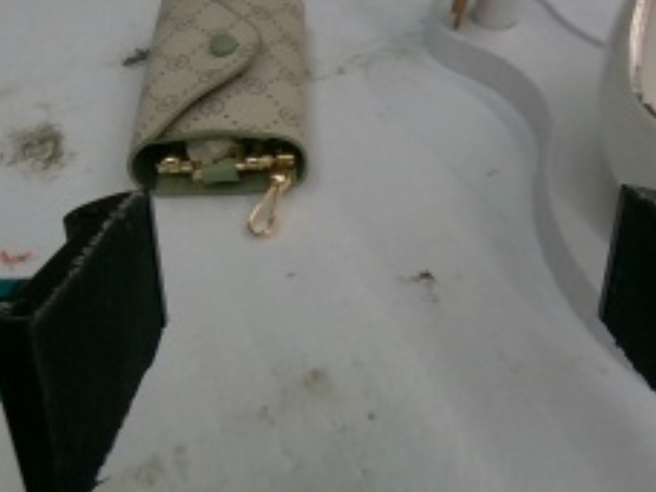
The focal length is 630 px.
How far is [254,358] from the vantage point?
0.186 meters

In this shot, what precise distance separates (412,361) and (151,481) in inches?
3.16

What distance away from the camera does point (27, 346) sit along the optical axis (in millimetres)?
68

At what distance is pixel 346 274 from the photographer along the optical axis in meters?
0.205

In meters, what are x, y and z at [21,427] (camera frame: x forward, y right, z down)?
(0.072, -0.035, 0.021)

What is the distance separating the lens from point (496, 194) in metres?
0.229

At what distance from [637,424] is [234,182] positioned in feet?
0.500

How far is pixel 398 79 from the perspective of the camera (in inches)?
10.73

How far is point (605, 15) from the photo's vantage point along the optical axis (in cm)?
29.6

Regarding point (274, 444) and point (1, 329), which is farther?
point (274, 444)

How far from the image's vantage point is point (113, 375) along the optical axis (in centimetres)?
8.9

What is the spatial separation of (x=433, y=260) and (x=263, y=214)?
62mm

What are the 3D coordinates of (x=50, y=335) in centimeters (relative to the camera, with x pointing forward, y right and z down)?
(7.1, -3.2, 1.0)

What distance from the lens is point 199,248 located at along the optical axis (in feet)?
0.698

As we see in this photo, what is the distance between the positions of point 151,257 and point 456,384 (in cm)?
10.6

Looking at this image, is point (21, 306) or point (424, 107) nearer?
point (21, 306)

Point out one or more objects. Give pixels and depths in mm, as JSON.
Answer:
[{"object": "key pouch", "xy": [220, 76], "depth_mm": 220}, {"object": "clasp", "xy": [266, 211], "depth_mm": 223}]
